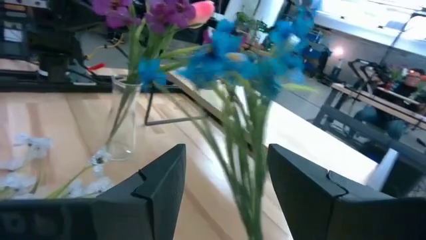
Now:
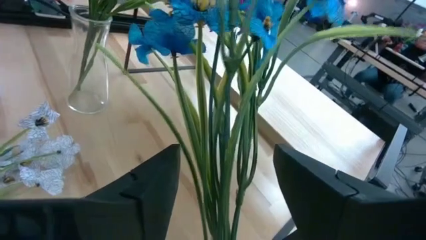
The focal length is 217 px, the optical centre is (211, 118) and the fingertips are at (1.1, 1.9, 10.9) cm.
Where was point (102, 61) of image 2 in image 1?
[132, 115]
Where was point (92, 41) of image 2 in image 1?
[126, 100]
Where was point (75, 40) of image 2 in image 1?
[113, 99]
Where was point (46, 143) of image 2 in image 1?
[90, 184]
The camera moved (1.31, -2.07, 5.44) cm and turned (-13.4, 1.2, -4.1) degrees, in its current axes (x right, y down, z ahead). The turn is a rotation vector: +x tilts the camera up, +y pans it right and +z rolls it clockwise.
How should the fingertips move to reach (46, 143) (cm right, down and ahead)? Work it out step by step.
In image 1: (90, 184)
Lens distortion: small
Corrected for the turn = (90, 184) rotated by (13.4, -1.2, 4.1) degrees = (86, 123)
Disparity in x = 86 - 46 = 40 px
Pixels from centre = 86 - 211 = -125 px
Depth = (focal length × move right - pixels from centre × move ahead) / disparity = (217 × 1.31 - (-125) × 5.44) / 40 = (284.27 - (-680)) / 40 = 964.27 / 40 = 24.1 cm
Right of the camera ≈ -18.7 cm
Down from the camera ≈ 2.8 cm
From the fingertips = (right, down, depth) - fingertips = (-18.7, 2.8, 24.1) - (1.1, 1.9, 10.9) = (-19.8, 0.9, 13.2) cm
Would the fingertips close on that exact spot? no
